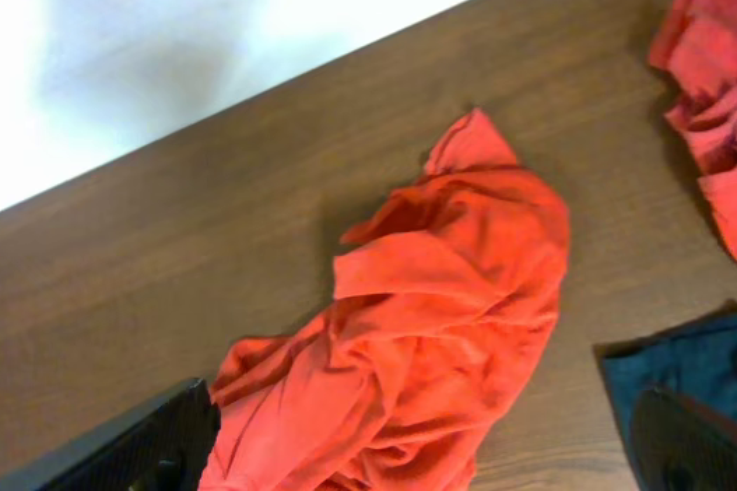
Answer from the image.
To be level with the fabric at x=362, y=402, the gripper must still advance 8.0 in.
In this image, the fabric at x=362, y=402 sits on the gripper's left.
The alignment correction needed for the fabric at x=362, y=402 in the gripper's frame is 1.9 in to the left and 7.8 in down.
